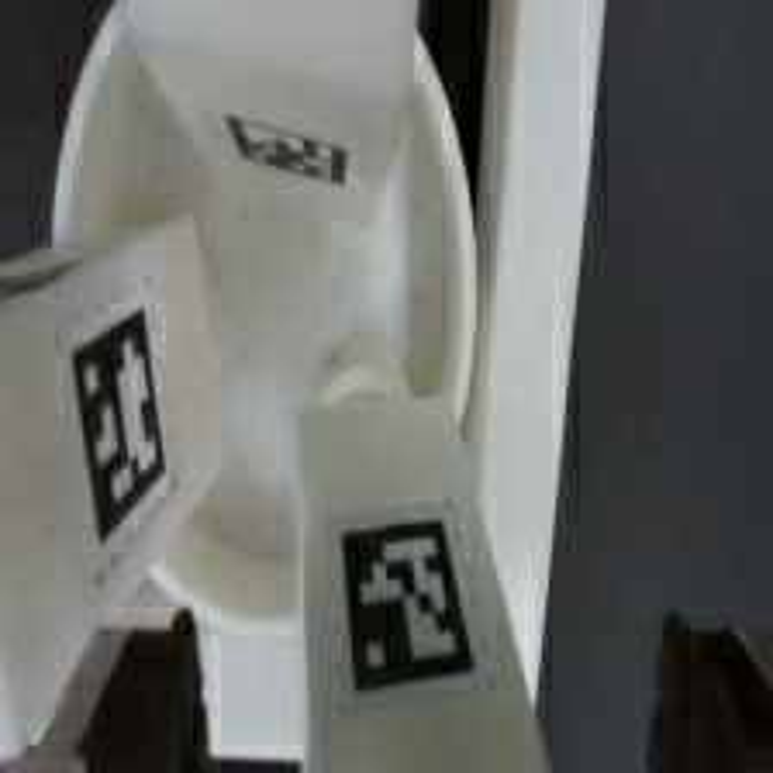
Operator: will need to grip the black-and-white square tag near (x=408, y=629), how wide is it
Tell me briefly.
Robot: 0.024 m
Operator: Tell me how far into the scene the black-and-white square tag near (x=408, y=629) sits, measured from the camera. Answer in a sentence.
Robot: The black-and-white square tag near (x=408, y=629) sits about 0.094 m away.
